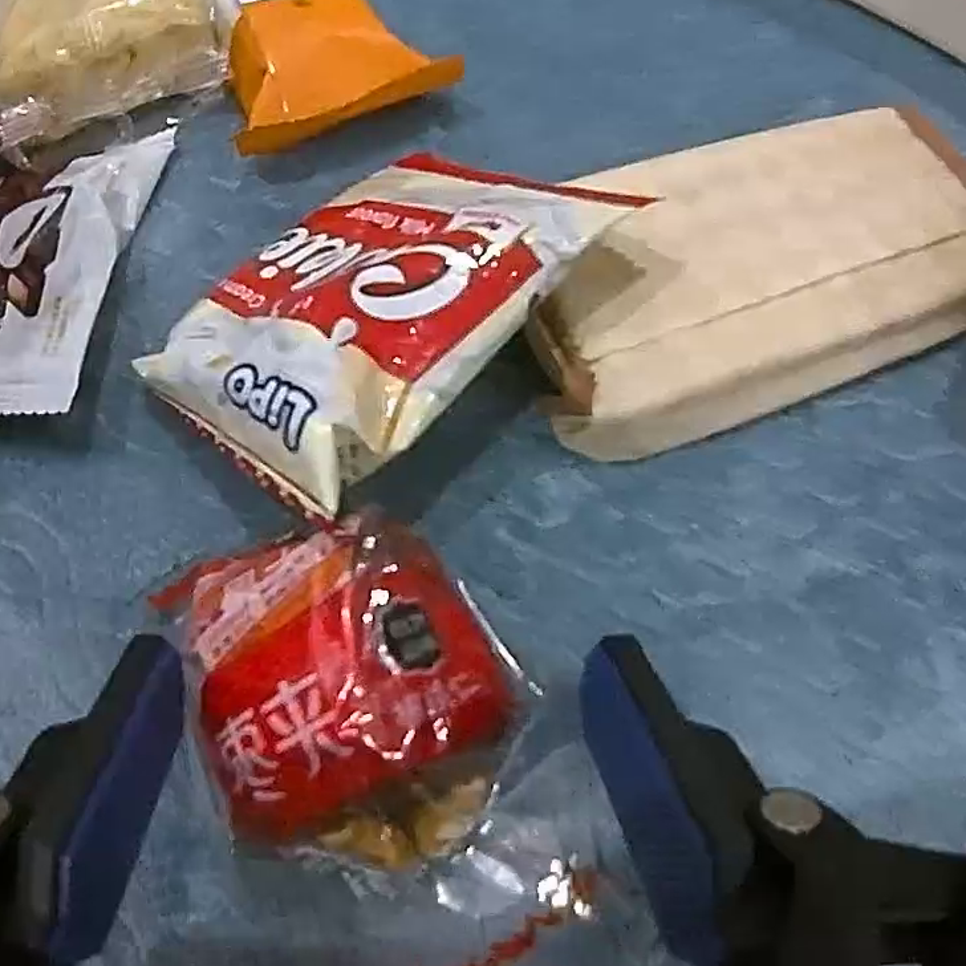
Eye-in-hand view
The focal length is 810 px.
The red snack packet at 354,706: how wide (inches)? 1.7 inches.
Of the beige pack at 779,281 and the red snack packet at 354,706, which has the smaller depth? The red snack packet.
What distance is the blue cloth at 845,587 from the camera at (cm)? 12.5 centimeters.
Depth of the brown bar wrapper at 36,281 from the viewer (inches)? 6.1 inches.
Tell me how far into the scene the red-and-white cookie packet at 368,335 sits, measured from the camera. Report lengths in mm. 117 millimeters.
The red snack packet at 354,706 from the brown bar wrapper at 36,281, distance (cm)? 11.0 centimeters.
